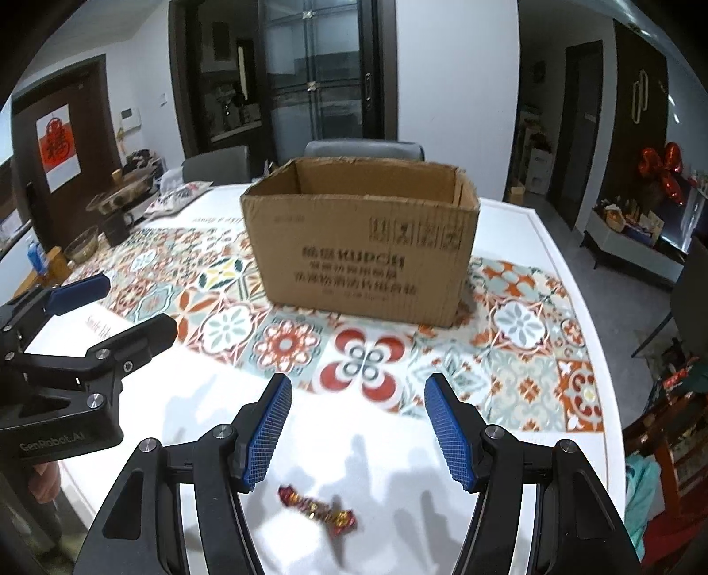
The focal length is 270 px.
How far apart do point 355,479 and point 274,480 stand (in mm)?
70

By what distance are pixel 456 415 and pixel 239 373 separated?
25.1 cm

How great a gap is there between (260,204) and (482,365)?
0.28m

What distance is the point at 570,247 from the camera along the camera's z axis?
1.82 m

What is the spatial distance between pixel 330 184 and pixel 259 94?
1545 millimetres

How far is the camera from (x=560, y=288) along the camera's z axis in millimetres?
353

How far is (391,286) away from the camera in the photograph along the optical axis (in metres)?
0.28

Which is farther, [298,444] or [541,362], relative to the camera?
[541,362]

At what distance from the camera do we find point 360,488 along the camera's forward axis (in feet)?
0.62

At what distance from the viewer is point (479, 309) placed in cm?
33.0

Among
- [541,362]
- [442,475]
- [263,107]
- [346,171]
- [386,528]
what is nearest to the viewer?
[386,528]

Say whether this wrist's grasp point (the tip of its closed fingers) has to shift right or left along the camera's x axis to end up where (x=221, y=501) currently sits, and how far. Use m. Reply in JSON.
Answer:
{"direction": "left", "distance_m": 0.035}

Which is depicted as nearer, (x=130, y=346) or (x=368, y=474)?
(x=130, y=346)

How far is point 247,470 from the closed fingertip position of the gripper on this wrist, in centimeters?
7.4

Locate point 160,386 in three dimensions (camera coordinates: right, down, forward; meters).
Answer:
(-0.239, 0.099, 0.256)

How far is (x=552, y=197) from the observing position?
8.311ft

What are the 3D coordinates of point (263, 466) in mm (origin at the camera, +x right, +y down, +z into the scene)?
(-32, 55, 77)

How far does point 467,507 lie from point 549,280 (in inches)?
14.43

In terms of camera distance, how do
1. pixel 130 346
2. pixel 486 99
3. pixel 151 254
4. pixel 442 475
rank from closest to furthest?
1. pixel 130 346
2. pixel 442 475
3. pixel 151 254
4. pixel 486 99

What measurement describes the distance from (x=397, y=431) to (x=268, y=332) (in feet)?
0.61

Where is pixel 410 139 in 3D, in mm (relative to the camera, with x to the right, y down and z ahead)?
(267, -845, 1199)

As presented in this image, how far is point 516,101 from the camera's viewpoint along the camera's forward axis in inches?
34.33

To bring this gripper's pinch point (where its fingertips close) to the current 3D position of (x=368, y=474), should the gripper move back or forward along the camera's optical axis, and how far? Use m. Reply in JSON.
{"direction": "forward", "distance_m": 0.068}

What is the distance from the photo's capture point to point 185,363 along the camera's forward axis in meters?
0.28

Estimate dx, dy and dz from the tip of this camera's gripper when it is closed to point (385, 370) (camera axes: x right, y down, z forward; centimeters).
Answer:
(2.7, 3.1, 14.4)

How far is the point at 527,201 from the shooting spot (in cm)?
253.0

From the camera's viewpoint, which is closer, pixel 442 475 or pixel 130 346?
pixel 130 346
